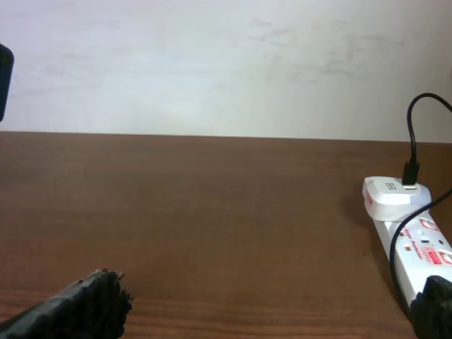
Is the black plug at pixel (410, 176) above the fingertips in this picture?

Yes.

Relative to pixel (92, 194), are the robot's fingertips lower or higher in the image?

Lower.

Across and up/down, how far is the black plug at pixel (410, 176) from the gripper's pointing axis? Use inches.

Right by 6.2 in, down by 3.2 in.

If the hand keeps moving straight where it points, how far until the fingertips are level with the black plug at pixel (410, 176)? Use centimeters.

25.6 cm.

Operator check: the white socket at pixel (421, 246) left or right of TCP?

Right.

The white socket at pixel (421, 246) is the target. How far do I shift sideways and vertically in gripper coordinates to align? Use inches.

Right by 6.0 in, down by 5.2 in.

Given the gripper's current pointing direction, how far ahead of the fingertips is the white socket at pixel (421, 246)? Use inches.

7.6 in.

